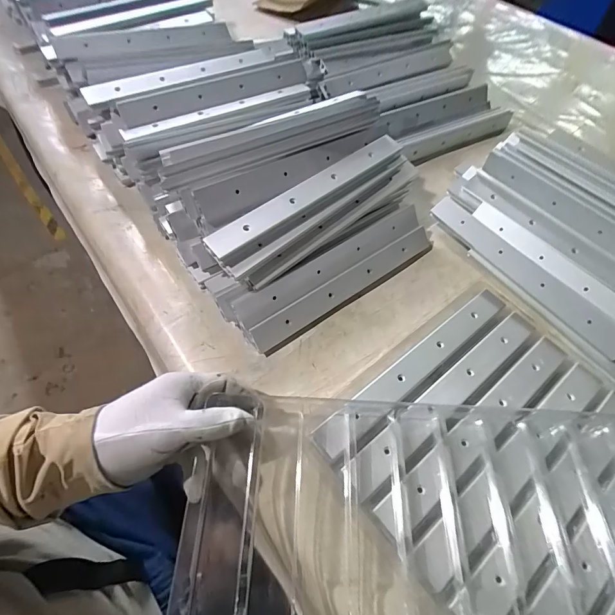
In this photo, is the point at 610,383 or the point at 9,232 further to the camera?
the point at 9,232

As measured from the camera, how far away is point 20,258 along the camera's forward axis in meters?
1.174

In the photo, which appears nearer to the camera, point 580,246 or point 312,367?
point 312,367

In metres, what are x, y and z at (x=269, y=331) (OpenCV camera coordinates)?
(-0.039, 0.025, 0.383)

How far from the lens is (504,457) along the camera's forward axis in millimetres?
323

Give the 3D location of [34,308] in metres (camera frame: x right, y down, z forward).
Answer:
(-0.797, 0.003, 1.084)

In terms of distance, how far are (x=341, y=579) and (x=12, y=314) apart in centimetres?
117.6

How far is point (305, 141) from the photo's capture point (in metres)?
0.394

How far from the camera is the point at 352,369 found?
1.259ft

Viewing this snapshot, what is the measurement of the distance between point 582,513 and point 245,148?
17.18 inches

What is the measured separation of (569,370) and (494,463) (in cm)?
13.3

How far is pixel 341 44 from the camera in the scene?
54.3cm

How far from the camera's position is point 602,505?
309 millimetres

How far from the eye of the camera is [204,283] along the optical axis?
424mm

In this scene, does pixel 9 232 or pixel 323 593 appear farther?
pixel 9 232

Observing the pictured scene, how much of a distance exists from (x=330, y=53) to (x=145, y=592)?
0.718 metres

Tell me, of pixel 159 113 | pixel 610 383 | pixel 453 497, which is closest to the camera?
pixel 453 497

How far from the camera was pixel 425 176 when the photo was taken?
552 mm

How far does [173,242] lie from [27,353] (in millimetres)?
884

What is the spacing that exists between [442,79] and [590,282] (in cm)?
36.3

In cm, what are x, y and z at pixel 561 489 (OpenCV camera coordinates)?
(21.4, 15.3, 31.3)

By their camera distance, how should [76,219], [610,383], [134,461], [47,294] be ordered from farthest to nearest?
[47,294] → [76,219] → [610,383] → [134,461]

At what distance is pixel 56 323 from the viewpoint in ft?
3.569
